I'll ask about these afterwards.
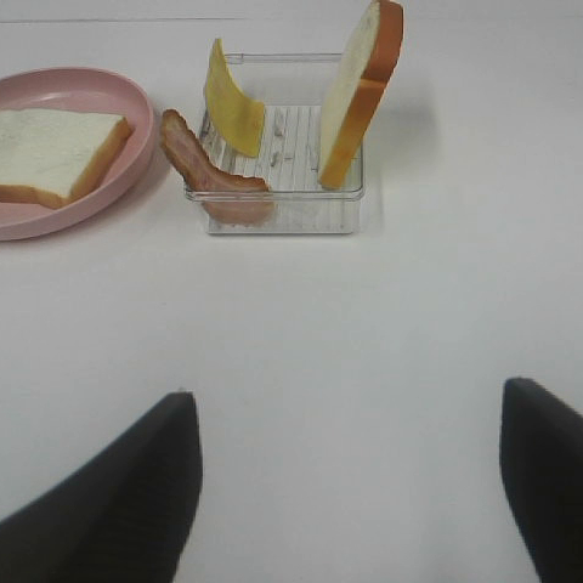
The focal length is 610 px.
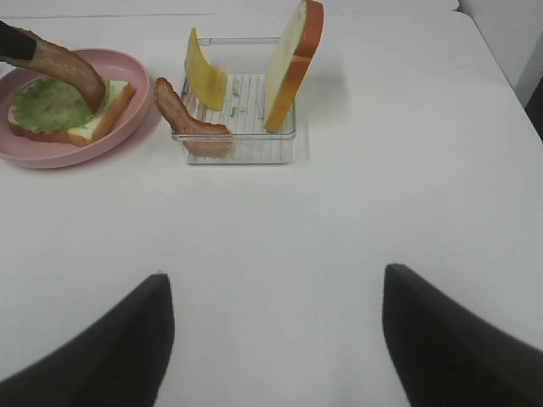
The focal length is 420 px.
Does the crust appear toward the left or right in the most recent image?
Left.
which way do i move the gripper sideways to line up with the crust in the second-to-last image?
Right.
